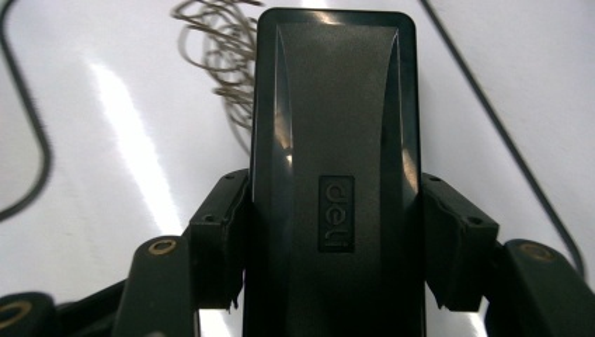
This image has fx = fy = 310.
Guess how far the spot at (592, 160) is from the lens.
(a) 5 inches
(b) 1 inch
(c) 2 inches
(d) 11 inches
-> (a) 5 inches
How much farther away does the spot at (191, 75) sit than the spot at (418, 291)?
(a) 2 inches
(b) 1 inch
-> (a) 2 inches
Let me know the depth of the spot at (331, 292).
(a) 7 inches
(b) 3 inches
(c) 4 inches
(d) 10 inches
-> (b) 3 inches
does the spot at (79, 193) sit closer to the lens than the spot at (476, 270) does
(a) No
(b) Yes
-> (a) No
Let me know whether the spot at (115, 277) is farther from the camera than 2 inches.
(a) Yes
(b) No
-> (a) Yes
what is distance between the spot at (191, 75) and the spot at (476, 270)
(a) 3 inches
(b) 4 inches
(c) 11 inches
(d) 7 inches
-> (b) 4 inches
